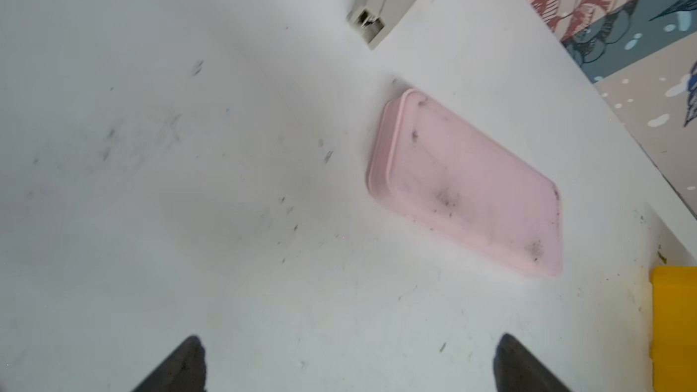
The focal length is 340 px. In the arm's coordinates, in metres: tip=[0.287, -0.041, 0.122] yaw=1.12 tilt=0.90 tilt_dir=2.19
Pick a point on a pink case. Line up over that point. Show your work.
Pink case: at (444, 175)
Going straight down, the gripper lands at: (239, 310)
Offset right in the image ≈ 0.133 m
Offset up in the image ≈ 0.081 m
Image right, in the arm's axes = (cos(yaw), sin(yaw)) = (cos(1.12), sin(1.12)) = (0.436, 0.900)
Image up, in the arm's axes = (-sin(yaw), cos(yaw)) = (-0.900, 0.436)
Move = offset right · image right + offset up · image up = 0.133 · (0.436, 0.900) + 0.081 · (-0.900, 0.436) = (-0.015, 0.155) m
New position = tip + move = (0.287, -0.041) + (-0.015, 0.155) = (0.272, 0.114) m
Length of the move = √((-0.015)² + 0.155²) = 0.156 m
Lined up already (within 0.02 m)? 0.156 ≥ 0.02, so no
